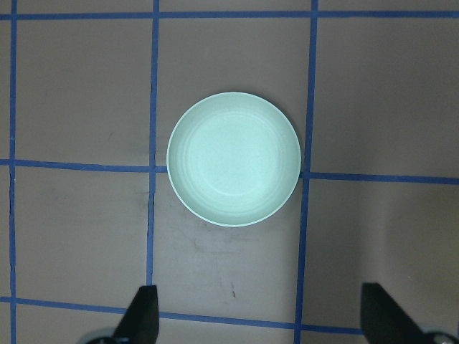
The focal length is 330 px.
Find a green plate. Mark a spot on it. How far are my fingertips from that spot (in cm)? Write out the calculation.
Where the fingertips would meet: pixel (257, 292), depth ≈ 16.0 cm
Green plate: pixel (234, 157), depth ≈ 51.4 cm
Forward = object depth − fingertip depth = 51.4 − 16.0 = 35.4 cm
Right of the fingertips ≈ -0.8 cm
Down from the fingertips ≈ -8.0 cm
Distance = √(forward² + right² + down²) = √(35.4² + (-0.8)² + (-8.0)²) = 36.3 cm
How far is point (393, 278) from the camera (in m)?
0.503
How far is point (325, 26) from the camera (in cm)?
49.4
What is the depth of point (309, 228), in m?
0.512
